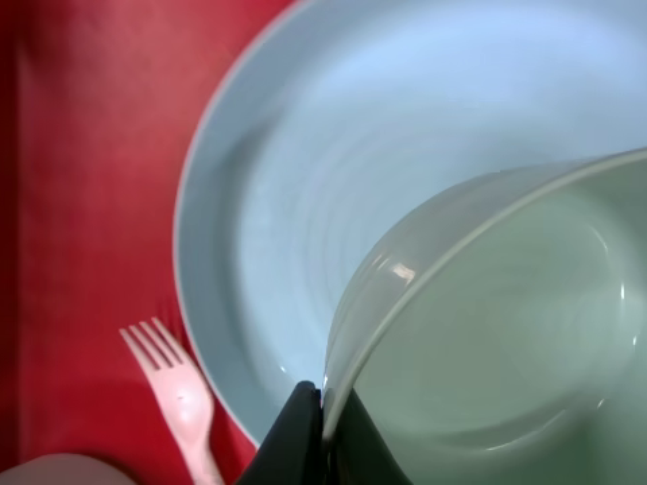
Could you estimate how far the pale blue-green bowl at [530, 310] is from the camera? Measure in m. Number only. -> 0.138
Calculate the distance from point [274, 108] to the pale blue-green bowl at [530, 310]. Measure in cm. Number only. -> 10.6
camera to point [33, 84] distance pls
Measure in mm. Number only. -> 181
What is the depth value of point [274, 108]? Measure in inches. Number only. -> 5.8
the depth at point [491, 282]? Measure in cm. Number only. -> 13.7
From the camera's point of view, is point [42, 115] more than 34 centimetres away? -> No.
